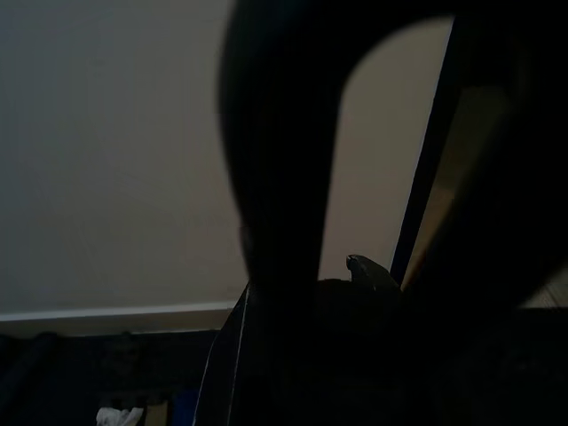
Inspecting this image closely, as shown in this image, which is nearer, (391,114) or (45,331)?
(391,114)

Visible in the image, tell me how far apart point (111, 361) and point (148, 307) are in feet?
0.423

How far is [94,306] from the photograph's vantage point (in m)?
0.787

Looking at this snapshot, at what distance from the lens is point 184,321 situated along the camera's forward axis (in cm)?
80.6

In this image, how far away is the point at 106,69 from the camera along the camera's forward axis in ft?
1.447

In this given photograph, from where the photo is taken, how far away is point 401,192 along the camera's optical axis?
0.592m

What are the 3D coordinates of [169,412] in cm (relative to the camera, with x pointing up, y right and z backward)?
(-39.5, -22.2, -69.7)

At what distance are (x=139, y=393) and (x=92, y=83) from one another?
593mm

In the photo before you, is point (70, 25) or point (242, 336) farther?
point (70, 25)

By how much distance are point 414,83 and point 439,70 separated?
0.110 ft

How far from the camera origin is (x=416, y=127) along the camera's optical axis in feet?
1.679

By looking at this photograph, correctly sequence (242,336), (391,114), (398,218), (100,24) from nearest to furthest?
(242,336)
(100,24)
(391,114)
(398,218)

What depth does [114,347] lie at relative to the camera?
0.764 metres

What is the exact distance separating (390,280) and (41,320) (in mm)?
929

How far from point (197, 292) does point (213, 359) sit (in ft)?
2.377

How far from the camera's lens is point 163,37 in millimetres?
416

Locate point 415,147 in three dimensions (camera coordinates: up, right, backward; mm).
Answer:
(92, 198, -535)

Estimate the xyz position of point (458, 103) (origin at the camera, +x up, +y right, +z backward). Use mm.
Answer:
(145, 241, -491)

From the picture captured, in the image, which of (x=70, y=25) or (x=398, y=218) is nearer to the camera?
(x=70, y=25)

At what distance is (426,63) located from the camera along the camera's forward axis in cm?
44.7

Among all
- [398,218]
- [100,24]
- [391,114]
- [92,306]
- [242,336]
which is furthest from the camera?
[92,306]

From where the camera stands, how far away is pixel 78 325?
80.9 centimetres

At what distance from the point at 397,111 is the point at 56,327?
84.4 cm
